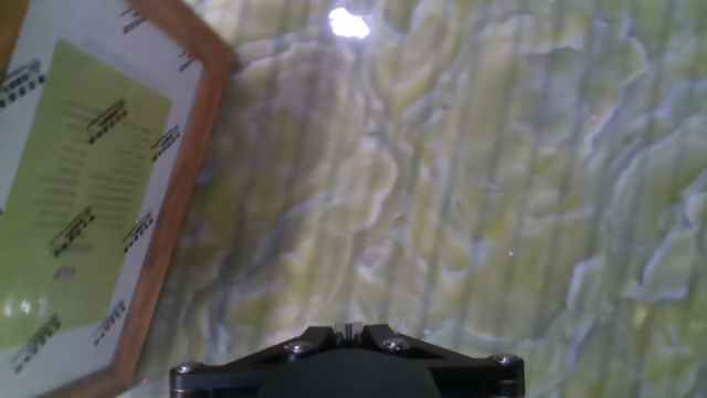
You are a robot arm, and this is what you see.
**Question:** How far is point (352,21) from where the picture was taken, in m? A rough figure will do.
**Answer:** ~0.51 meters

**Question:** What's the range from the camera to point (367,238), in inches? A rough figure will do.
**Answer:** ~20 inches

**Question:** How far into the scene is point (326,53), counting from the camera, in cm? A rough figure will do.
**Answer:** ~50 centimeters

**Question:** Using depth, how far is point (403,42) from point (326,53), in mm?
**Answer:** ~80 millimeters

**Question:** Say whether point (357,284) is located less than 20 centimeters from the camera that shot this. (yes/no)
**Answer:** no

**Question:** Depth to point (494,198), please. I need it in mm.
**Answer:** ~517 millimeters

